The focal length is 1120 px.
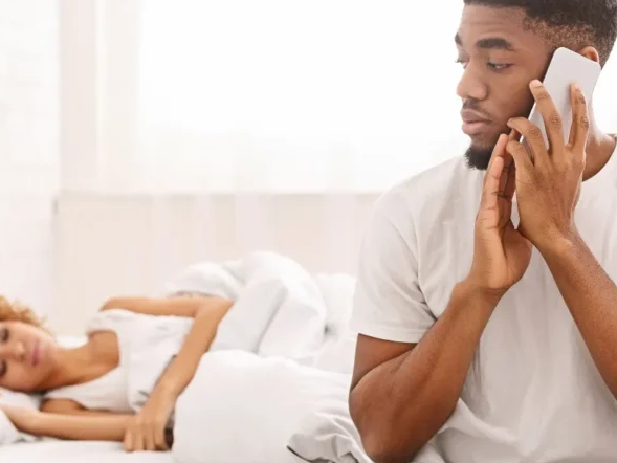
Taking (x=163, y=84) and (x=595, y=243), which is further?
(x=163, y=84)

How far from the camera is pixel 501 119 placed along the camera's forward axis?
1.51m

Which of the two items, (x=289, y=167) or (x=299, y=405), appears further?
(x=289, y=167)

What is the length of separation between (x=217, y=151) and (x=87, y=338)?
968 millimetres

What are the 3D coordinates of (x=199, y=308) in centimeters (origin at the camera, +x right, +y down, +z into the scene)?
(-25, 17, 253)

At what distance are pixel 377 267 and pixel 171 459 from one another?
0.81 m

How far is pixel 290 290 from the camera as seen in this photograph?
7.99 feet

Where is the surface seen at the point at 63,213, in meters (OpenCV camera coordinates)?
(-0.80, -0.06, 3.66)

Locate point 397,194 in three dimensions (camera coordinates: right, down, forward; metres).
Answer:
(0.13, -0.05, 1.59)

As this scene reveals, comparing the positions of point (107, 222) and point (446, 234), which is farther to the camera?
point (107, 222)

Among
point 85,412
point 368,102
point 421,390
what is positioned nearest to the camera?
point 421,390

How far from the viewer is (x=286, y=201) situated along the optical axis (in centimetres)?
344

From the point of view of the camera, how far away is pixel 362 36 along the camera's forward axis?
3.36 m

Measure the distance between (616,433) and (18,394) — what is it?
150cm

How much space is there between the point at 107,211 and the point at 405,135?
3.30ft

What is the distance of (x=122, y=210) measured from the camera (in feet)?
11.8

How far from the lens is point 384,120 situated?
3.36m

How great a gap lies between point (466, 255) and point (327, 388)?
486 mm

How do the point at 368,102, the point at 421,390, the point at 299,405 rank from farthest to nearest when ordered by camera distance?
the point at 368,102 → the point at 299,405 → the point at 421,390

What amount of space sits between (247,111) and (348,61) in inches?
13.8

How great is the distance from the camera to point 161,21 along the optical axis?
11.6 feet

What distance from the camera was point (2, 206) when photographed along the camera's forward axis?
3282 millimetres

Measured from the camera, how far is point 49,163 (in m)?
3.61
